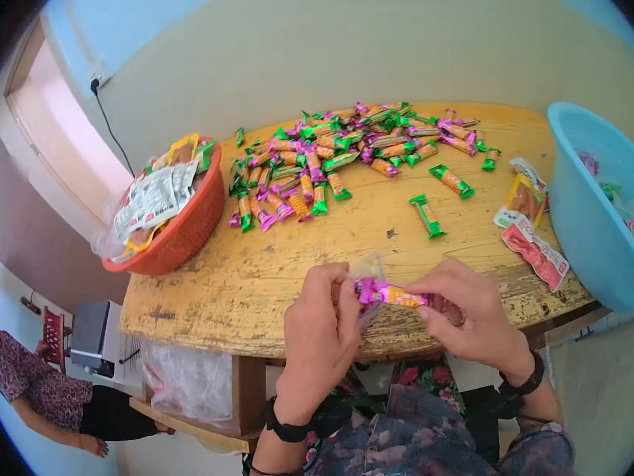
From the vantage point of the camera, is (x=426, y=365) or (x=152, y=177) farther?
(x=426, y=365)

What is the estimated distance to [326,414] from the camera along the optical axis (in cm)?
42.8

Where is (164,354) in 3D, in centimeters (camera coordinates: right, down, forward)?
(-31.3, 22.8, 38.1)

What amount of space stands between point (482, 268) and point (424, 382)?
31.6 centimetres

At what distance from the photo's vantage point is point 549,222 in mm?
296

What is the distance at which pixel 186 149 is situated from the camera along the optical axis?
0.461 metres

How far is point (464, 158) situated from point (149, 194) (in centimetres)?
63.8

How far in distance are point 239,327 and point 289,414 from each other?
0.565 ft

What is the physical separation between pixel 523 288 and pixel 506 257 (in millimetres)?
59

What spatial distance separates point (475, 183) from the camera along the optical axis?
0.390 metres

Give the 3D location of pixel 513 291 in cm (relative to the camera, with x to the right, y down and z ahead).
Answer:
(29.1, 7.8, 26.9)

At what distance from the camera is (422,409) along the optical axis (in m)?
0.387

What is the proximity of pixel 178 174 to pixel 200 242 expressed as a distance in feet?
0.462

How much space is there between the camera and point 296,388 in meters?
0.215

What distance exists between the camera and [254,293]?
37.9 cm

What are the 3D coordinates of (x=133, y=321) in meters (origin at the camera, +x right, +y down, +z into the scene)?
(-0.428, 0.184, 0.422)

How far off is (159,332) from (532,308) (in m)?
0.652

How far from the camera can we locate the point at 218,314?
1.226 ft

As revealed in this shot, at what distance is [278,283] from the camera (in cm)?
37.9
